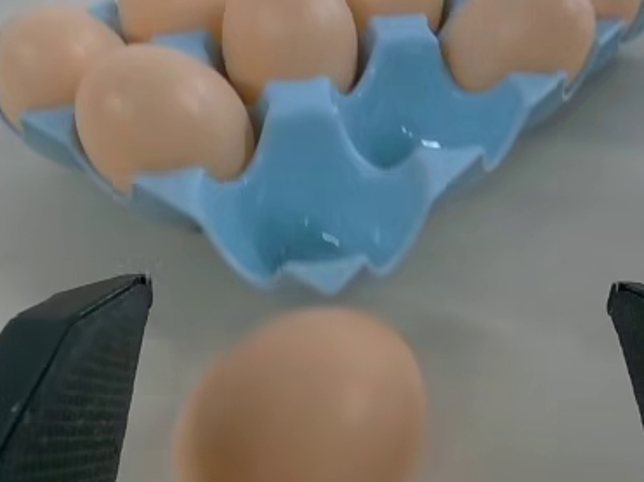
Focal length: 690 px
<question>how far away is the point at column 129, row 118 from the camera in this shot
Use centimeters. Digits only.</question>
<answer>15.7</answer>
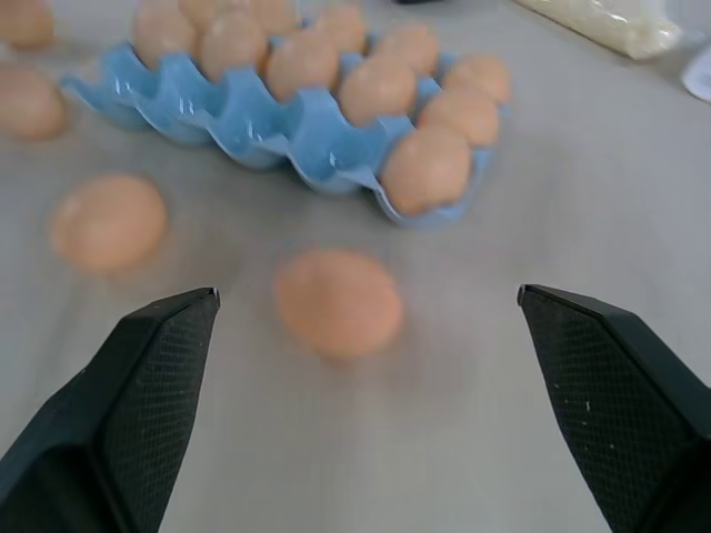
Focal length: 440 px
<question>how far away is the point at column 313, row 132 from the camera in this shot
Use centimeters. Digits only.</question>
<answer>25.4</answer>
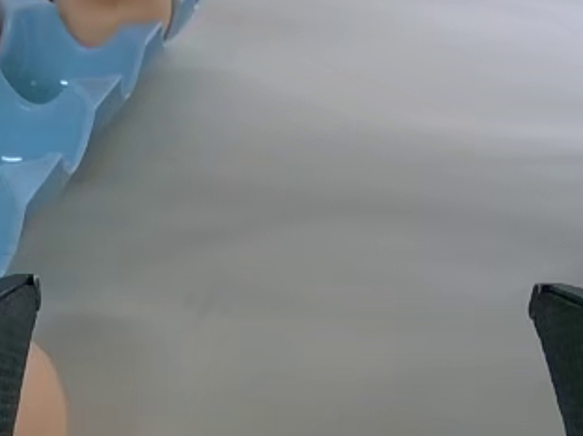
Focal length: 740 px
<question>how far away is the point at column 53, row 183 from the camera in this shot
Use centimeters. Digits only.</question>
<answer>19.2</answer>
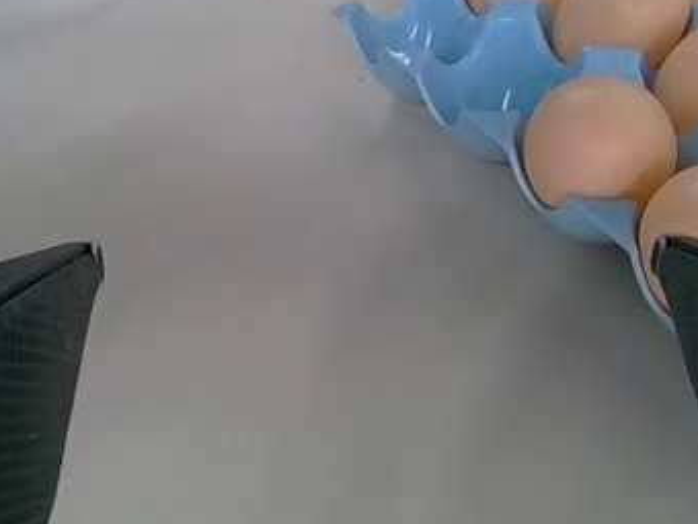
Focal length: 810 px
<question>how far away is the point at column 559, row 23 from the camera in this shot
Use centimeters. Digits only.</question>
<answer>28.5</answer>
